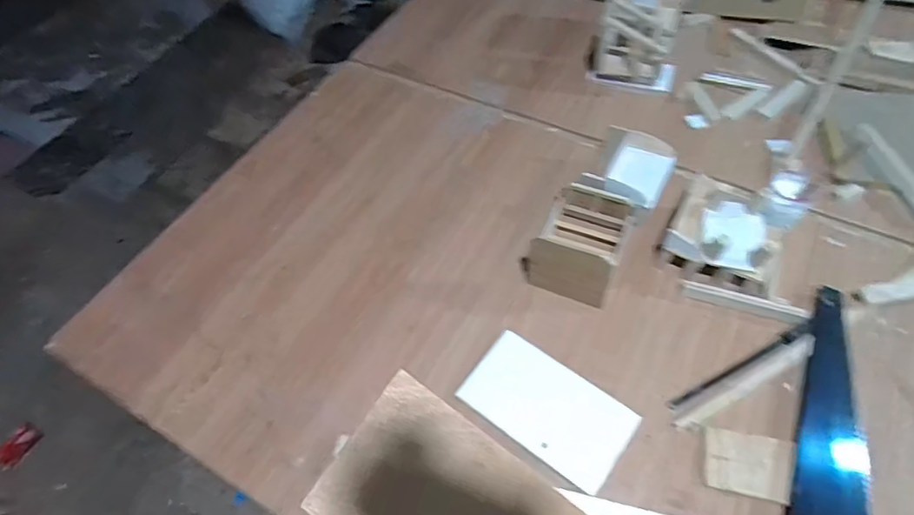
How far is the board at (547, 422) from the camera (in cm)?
71.2
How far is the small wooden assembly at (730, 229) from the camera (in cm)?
79.1
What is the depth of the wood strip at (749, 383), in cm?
71.1
